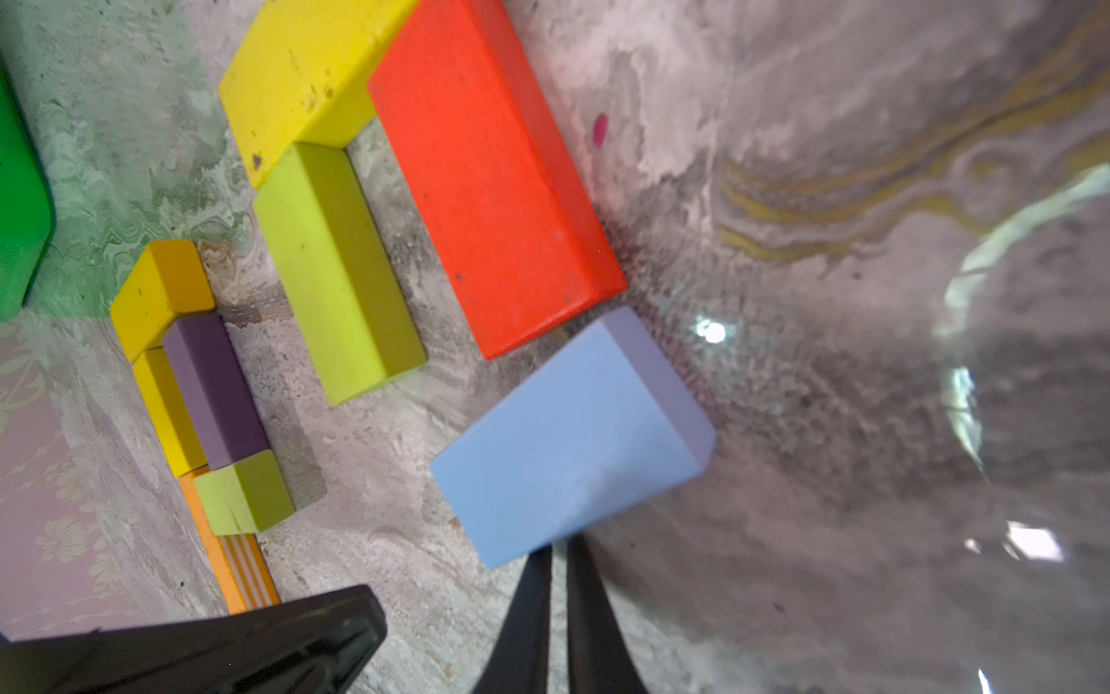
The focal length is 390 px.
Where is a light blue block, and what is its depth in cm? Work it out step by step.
Location: (570, 438)
Edge pixels: (522, 384), (612, 514)
Apparent size = √((612 − 522)² + (514 − 384)²) = 158 px
True size ≈ 2.8 cm
Depth = focal length × true size / apparent size = 390 × 2.8 / 158 = 6.9 cm
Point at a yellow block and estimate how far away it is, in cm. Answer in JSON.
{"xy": [306, 79], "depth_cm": 9.0}
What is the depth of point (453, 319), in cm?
10.2
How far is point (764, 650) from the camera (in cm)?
7.8
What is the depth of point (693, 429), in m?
0.07
